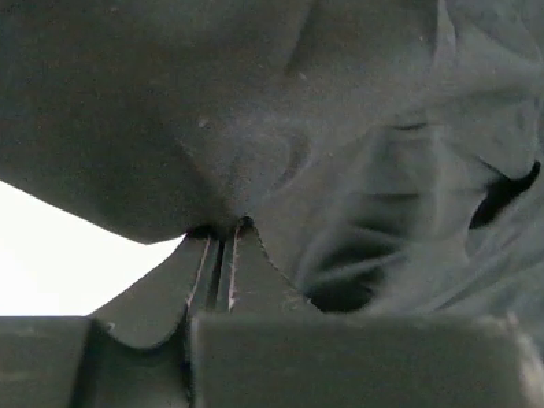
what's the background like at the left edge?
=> It's a plain, bright white area with no visible detail.
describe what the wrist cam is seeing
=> A dark gripper has its fingertips together at a wrinkled dark grey fabric that fills most of the view, with a white patch at the left.
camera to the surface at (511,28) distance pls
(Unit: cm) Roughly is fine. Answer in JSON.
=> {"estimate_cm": 22}
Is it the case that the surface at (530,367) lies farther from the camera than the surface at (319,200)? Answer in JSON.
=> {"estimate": false}
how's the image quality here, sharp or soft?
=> It's soft and a bit grainy, with the bright patch on the left blown out to white.
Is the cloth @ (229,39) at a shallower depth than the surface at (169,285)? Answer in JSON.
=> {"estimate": false}
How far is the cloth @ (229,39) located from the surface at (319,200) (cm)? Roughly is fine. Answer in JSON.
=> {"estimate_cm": 8}
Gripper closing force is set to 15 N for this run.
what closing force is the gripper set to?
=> The gripper's closing force is set to 15 N.
